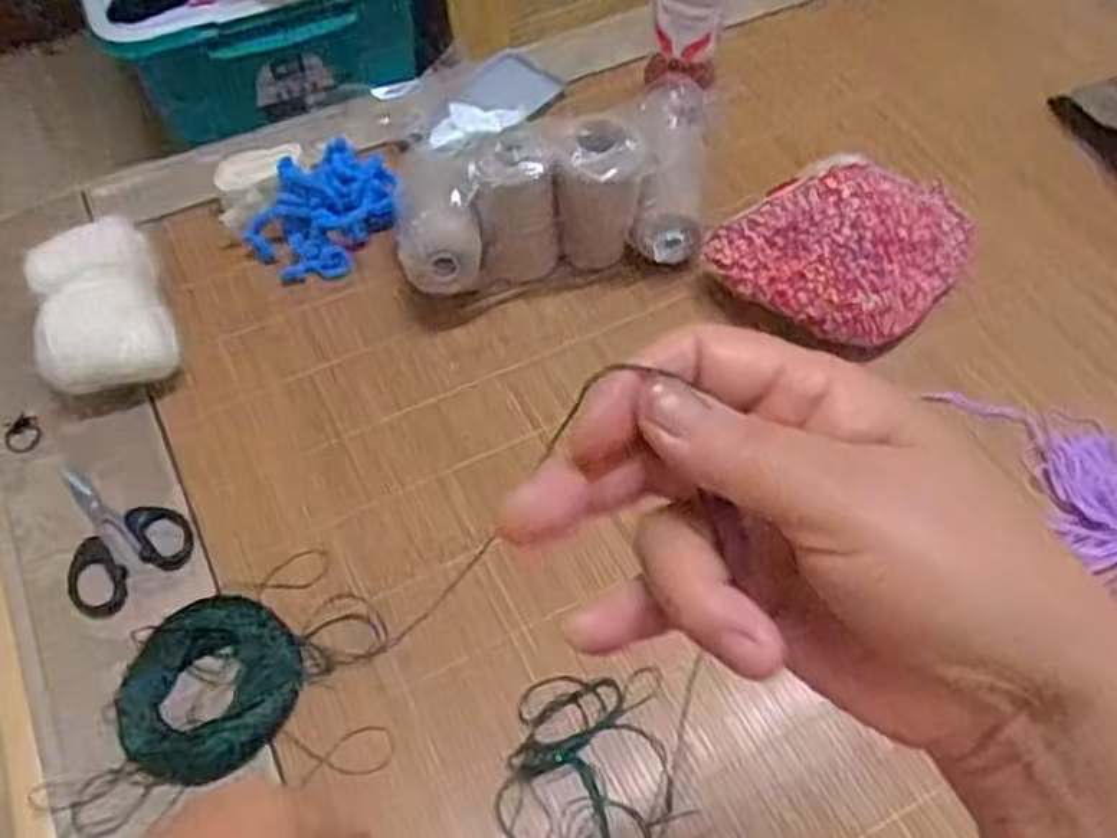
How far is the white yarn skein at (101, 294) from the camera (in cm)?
62.4
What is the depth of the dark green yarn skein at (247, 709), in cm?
51.2
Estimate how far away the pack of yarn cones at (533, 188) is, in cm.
64.3
